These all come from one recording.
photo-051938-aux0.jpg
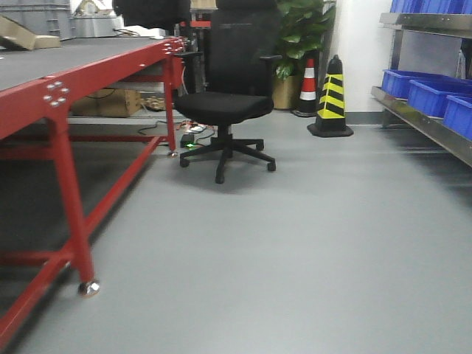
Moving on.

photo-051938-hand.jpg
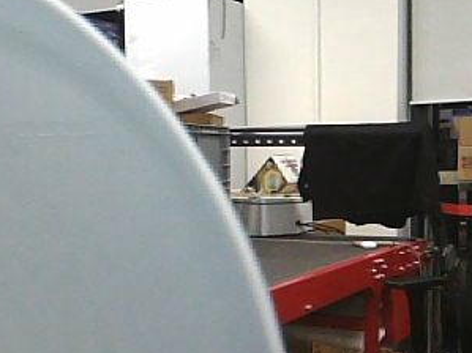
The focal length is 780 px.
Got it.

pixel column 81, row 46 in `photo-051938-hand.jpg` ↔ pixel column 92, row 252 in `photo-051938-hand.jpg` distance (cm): 4
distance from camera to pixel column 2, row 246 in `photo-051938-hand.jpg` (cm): 16
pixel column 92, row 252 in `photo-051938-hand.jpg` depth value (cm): 15
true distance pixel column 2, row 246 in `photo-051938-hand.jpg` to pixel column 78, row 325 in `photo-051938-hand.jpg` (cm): 2
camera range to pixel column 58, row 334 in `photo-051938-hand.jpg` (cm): 15
